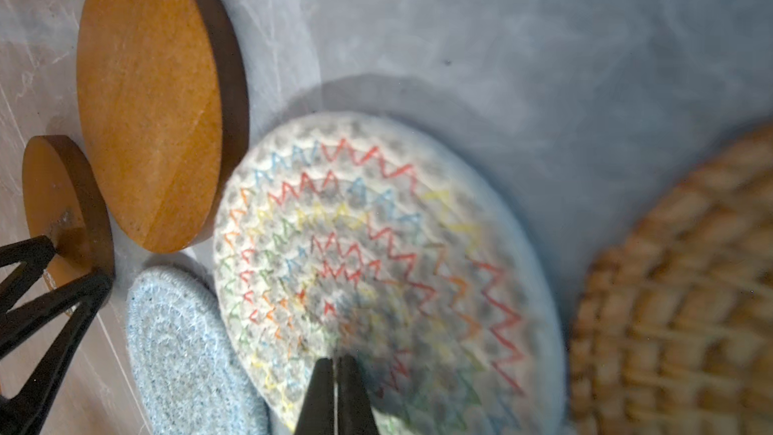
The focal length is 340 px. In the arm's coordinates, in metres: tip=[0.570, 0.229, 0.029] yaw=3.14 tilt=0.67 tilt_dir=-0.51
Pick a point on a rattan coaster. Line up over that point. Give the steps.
Rattan coaster: at (700, 359)
Going straight down, the gripper lands at: (357, 353)
Gap right in the picture: about 0.069 m
Gap up in the picture: about 0.029 m
Picture right, in the arm's axes = (cos(yaw), sin(yaw)) = (cos(3.14), sin(3.14)) = (-1.000, 0.002)
Picture up, in the arm's axes = (-sin(yaw), cos(yaw)) = (-0.002, -1.000)
Move = gap right * picture right + gap up * picture up = 0.069 * (-1.000, 0.002) + 0.029 * (-0.002, -1.000) = (-0.069, -0.029) m
Target = tip + move = (0.570, 0.229) + (-0.069, -0.029) = (0.501, 0.200) m
Length of the move = sqrt((-0.069)^2 + (-0.029)^2) = 0.075 m
Lined up before moving (within 0.02 m)? 0.075 >= 0.02, so no
